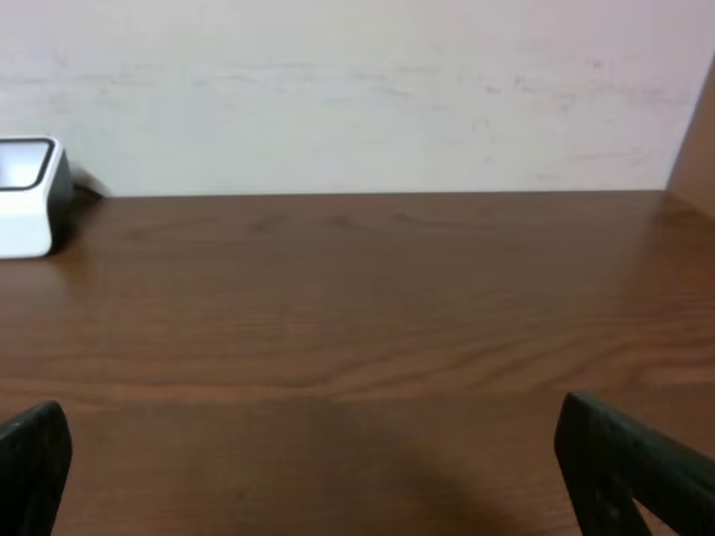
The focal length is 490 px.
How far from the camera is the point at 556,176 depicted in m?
0.637

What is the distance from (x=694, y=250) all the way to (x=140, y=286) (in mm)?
553

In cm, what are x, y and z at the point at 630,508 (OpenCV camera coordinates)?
(4.6, 4.1, 8.7)

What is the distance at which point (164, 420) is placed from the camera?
0.289m

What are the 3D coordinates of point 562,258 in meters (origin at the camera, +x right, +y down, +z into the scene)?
(0.201, -0.010, 0.503)

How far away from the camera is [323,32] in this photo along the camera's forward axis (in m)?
0.507

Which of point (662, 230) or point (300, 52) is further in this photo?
point (662, 230)

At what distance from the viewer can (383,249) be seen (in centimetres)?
49.4

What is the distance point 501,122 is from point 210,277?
15.20 inches

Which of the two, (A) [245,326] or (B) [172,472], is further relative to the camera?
(A) [245,326]

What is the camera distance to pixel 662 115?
61.7 centimetres

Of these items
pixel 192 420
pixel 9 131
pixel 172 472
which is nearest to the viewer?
pixel 172 472

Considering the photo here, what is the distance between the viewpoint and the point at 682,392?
1.149 feet

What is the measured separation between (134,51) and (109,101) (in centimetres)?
6.3

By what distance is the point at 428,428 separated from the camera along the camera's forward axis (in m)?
0.303

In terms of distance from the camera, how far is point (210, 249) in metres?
0.472

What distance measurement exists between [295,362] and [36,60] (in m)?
0.431

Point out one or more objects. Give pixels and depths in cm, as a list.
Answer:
- pale plaster wall (353,90): 54.3 cm
